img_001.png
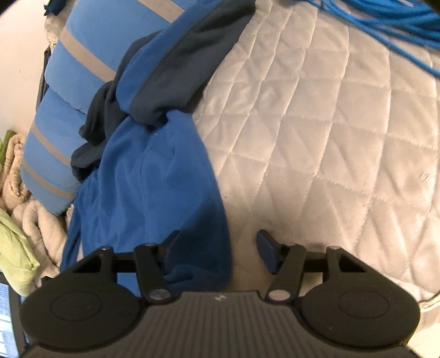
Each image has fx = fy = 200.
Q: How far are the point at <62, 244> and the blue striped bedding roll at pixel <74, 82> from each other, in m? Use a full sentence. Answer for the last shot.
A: Going straight from the point at <62, 244> to the blue striped bedding roll at pixel <74, 82> covers 0.707m.
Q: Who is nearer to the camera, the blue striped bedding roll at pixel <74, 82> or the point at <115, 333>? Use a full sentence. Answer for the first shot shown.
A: The nearer to the camera, of the blue striped bedding roll at pixel <74, 82> and the point at <115, 333>, is the point at <115, 333>.
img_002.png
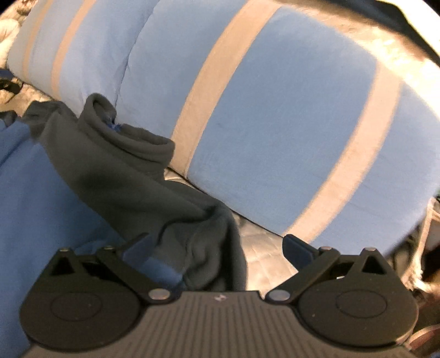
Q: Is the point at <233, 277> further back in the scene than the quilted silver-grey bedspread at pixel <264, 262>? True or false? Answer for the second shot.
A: false
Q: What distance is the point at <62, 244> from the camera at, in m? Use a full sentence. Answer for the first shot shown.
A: The z-distance from the camera to the point at <62, 244> is 0.701m.
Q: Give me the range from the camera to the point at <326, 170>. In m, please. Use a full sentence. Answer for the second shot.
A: The camera's distance to the point at <326, 170> comes out to 0.212m.
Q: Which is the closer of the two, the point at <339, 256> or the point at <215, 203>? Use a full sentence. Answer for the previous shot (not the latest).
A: Looking at the point at <339, 256> and the point at <215, 203>, what sits nearer the lens is the point at <339, 256>.
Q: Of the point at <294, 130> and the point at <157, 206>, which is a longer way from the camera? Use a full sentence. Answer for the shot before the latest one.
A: Of the pair the point at <294, 130> and the point at <157, 206>, the one farther out is the point at <157, 206>.
